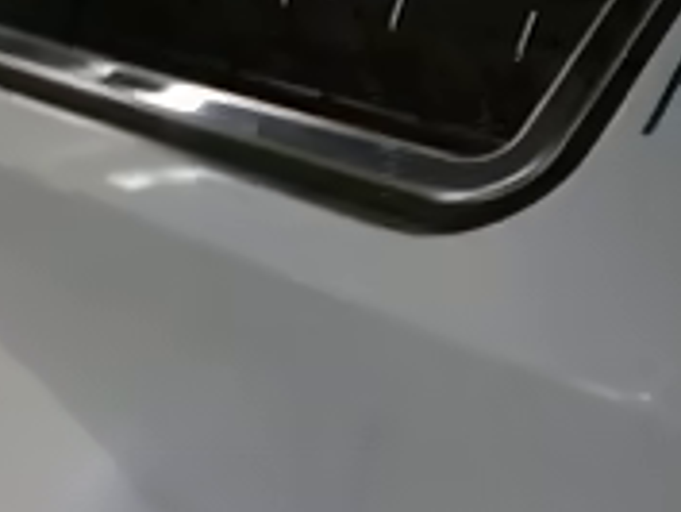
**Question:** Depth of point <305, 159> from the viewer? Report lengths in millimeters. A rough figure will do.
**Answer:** around 174 millimetres

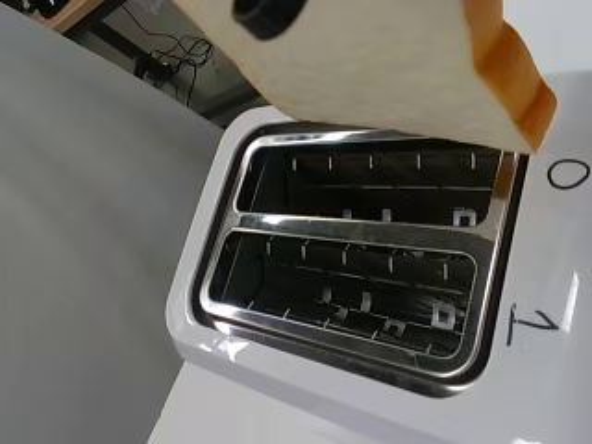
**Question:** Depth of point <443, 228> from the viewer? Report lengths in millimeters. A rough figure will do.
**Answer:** around 217 millimetres

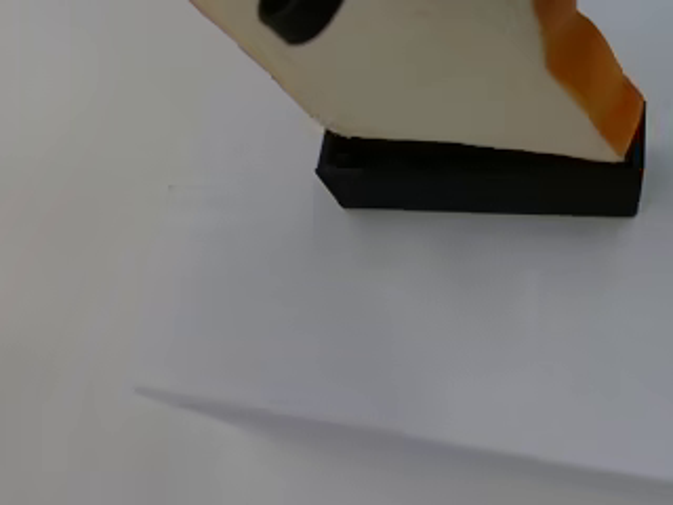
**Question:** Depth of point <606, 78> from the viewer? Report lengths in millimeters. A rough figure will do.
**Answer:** around 198 millimetres

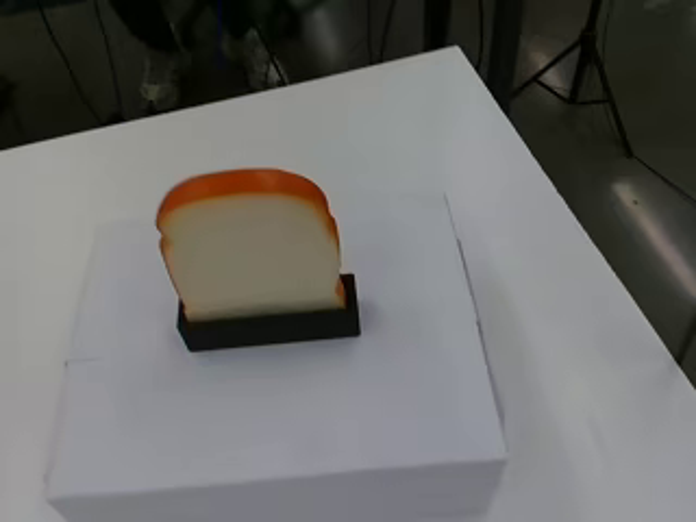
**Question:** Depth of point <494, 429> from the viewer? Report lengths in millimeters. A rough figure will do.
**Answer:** around 415 millimetres

